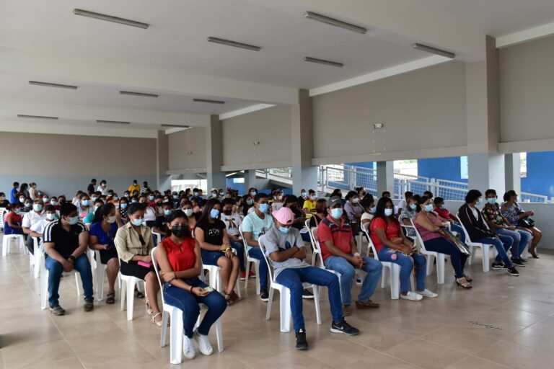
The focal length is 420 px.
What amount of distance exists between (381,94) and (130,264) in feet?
24.8

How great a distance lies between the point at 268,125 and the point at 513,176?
7.15 meters

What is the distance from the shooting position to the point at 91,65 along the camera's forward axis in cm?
845

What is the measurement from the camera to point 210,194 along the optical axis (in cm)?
1409

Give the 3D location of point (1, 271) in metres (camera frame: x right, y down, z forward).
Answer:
(-4.16, 1.31, 6.29)

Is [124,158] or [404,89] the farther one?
[124,158]

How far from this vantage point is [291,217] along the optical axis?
3.83 m

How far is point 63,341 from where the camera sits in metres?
3.43

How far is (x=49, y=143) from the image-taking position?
54.2ft

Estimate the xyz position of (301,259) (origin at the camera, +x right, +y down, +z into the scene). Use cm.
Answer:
(23, 69, 386)

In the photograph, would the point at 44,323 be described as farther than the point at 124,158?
No

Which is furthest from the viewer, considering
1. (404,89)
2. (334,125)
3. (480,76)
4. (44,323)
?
(334,125)

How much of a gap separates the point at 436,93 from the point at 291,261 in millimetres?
6401

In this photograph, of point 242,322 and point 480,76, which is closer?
point 242,322

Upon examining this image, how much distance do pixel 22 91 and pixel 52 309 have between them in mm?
8809

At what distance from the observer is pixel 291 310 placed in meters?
3.40

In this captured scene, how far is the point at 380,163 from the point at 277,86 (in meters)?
3.41

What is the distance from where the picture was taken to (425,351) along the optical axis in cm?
313

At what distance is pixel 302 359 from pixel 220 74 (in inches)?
318

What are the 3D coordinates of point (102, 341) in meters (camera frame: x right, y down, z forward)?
(-1.44, 1.30, 3.42)

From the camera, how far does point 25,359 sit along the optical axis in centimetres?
312

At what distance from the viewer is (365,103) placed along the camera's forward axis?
33.6 feet

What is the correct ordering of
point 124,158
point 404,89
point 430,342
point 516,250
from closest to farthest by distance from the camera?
point 430,342, point 516,250, point 404,89, point 124,158
